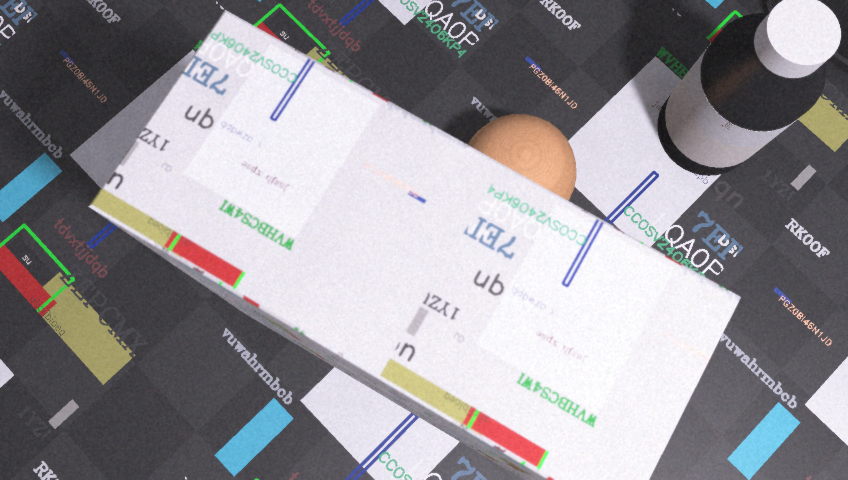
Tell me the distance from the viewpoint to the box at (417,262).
Approximately 21.8 centimetres.
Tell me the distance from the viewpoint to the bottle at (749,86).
Approximately 36.3 centimetres.
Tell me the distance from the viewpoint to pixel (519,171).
Approximately 39.2 centimetres.
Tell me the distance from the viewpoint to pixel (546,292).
Approximately 21.7 centimetres.
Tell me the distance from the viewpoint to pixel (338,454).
Approximately 41.7 centimetres.
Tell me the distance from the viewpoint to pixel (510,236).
Approximately 22.0 centimetres.
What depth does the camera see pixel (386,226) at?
Approximately 22.0 centimetres.
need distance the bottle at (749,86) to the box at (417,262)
Approximately 21.5 centimetres.
